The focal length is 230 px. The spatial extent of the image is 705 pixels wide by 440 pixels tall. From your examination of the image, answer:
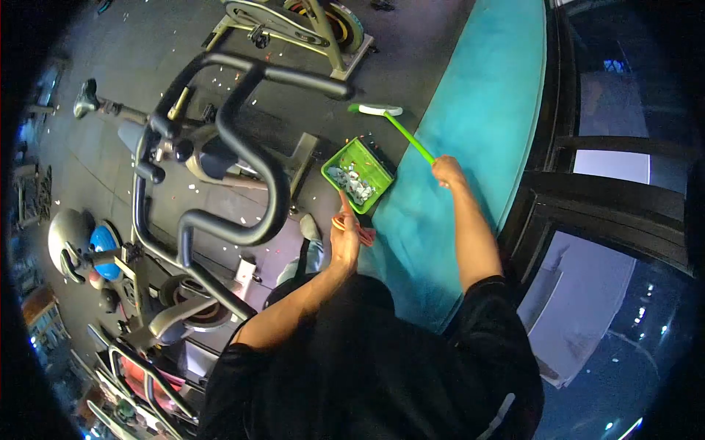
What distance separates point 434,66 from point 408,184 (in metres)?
0.879

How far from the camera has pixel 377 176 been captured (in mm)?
1214

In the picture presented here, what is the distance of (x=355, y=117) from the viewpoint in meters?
1.197

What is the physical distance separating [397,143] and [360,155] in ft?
0.939

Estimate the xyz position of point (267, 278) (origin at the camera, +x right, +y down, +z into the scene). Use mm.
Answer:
(-548, 361, 1288)

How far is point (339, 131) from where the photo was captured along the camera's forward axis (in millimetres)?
1207

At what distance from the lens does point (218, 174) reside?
0.635m

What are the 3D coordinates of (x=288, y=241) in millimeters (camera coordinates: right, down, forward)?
(-411, 135, 1330)

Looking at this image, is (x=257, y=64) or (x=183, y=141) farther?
(x=183, y=141)

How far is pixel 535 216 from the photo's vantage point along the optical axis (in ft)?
1.327

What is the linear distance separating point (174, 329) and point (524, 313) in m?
2.018

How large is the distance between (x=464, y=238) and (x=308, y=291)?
0.305 meters

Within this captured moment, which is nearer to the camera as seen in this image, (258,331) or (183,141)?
(258,331)

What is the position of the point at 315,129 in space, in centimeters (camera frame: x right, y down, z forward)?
(-22.9, -50.5, 118.6)

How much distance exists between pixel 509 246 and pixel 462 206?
0.163 meters

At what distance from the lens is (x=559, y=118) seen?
372mm

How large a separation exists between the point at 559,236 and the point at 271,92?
2093 millimetres

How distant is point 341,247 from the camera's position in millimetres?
402

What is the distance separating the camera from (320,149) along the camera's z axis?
46.89 inches

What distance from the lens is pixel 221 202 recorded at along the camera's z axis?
123.1 centimetres
